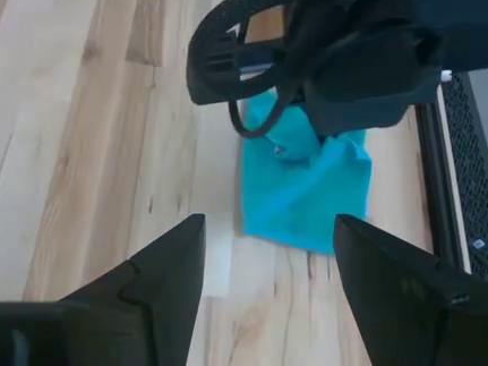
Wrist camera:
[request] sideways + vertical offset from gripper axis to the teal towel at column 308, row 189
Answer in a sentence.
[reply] Go 6.5 centimetres to the right and 10.5 centimetres down.
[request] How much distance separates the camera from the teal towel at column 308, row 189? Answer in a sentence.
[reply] I'd estimate 38.8 centimetres.
